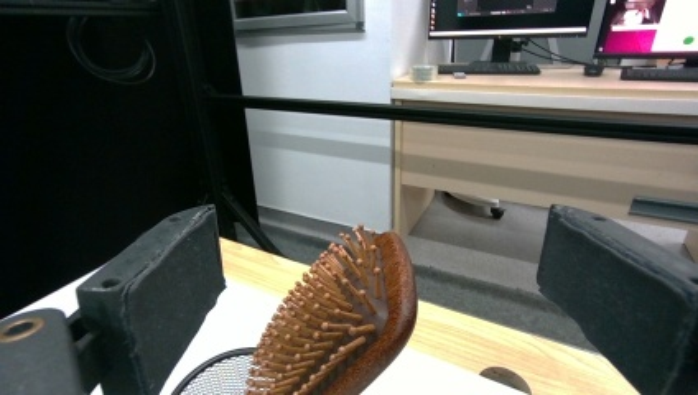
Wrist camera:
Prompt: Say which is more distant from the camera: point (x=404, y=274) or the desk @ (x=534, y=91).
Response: Looking at point (x=404, y=274) and the desk @ (x=534, y=91), the one further back is the desk @ (x=534, y=91).

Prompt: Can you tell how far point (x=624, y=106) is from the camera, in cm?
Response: The distance from the camera to point (x=624, y=106) is 99.1 cm.

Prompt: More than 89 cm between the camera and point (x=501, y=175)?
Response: Yes.

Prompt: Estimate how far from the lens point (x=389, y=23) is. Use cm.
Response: Looking through the camera, point (x=389, y=23) is about 122.8 cm away.

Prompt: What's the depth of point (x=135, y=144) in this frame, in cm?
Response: Measured from the camera, point (x=135, y=144) is 138.9 cm away.

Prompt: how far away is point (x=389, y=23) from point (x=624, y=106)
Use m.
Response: The segment joining point (x=624, y=106) and point (x=389, y=23) has a length of 0.756 m.

